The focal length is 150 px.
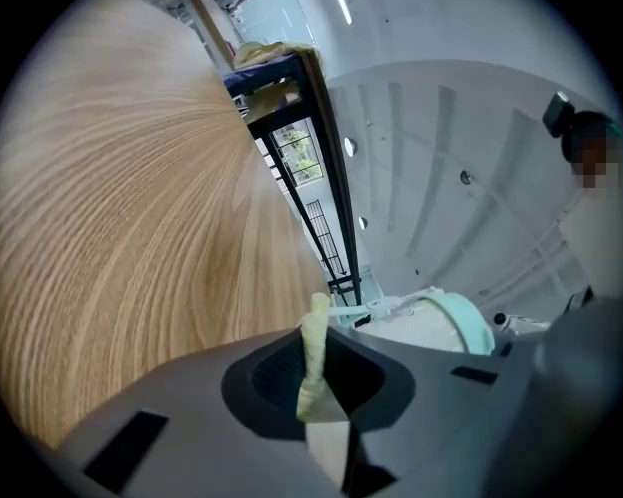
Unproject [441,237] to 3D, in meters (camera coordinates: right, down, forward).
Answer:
(3.211, -0.297, 3.074)

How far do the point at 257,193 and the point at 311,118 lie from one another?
37.5 cm

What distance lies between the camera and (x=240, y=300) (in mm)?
136

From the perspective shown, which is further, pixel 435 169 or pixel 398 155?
pixel 398 155

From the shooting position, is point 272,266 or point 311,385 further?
point 272,266

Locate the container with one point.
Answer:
(445, 323)

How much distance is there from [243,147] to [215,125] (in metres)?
0.10

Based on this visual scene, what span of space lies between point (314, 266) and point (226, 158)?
528 millimetres

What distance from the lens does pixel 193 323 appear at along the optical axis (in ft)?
0.26

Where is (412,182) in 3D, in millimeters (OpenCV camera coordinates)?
(2681, -1777, 3417)

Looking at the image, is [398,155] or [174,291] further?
[398,155]

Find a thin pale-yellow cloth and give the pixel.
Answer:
(313,354)

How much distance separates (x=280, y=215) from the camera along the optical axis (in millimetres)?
388

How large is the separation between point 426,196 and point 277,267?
4309 mm

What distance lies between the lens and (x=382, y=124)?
3.33 m

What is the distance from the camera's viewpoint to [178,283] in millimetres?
79

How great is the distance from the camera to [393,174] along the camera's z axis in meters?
4.02

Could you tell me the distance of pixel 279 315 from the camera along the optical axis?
0.20m

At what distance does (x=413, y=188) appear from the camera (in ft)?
11.37
